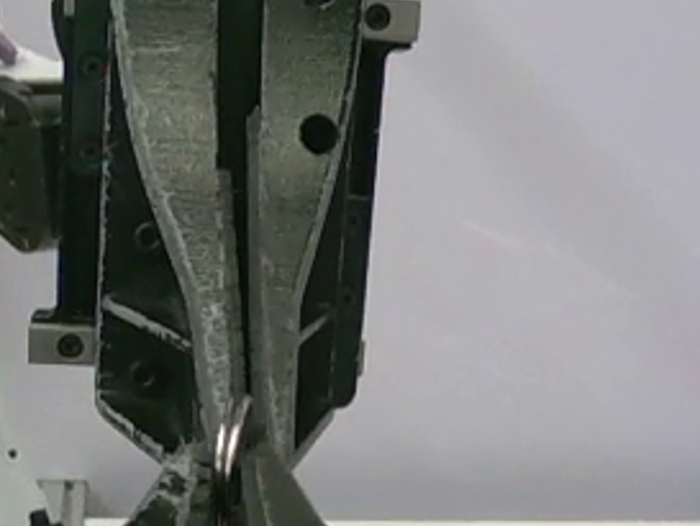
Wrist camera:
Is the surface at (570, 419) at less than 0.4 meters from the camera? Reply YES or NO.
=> NO
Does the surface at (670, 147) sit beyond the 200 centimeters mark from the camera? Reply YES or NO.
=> NO
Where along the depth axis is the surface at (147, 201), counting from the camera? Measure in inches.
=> 7.6 inches
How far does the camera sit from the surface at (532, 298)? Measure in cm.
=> 89.8 centimeters
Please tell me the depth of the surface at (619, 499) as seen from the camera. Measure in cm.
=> 98.3 centimeters
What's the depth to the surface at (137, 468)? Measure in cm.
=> 87.7 centimeters
